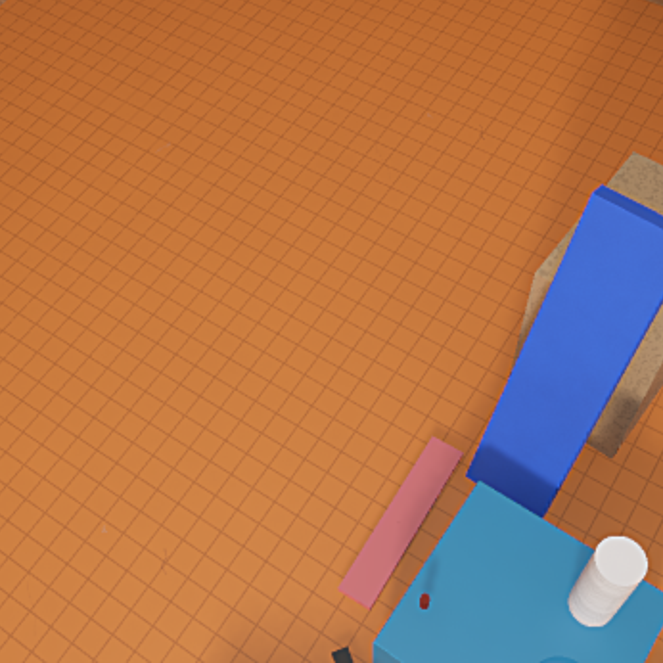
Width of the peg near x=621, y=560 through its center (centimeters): 1.9 cm
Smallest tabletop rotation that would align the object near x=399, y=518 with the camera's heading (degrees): 35 degrees
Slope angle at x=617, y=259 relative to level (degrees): 68 degrees
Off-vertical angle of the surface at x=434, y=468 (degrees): 90 degrees
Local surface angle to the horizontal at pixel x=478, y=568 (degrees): 0 degrees
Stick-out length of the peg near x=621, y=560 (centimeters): 5.9 cm
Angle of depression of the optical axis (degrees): 59 degrees
